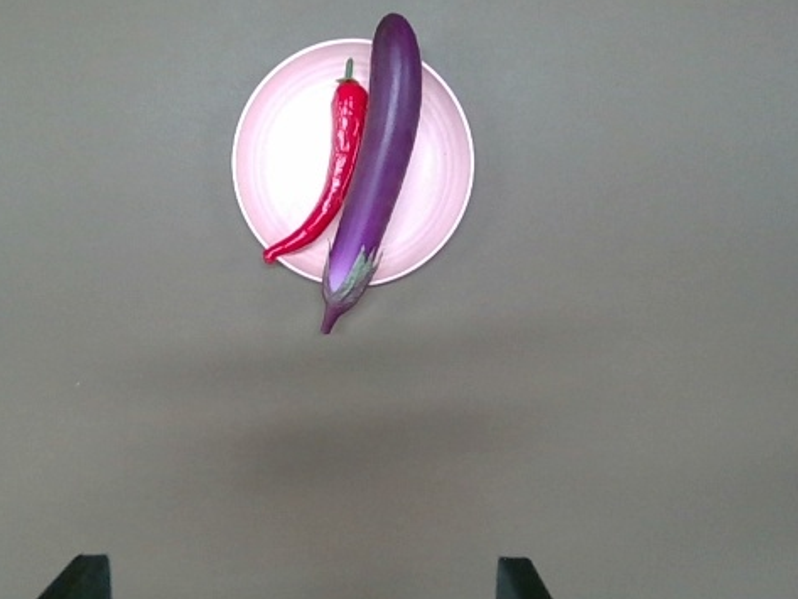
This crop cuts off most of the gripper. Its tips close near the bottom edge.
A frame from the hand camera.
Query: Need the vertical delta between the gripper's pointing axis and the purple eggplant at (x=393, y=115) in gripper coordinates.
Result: 18.7 centimetres up.
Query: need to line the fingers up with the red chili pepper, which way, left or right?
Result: Right.
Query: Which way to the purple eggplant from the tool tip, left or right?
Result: Right.
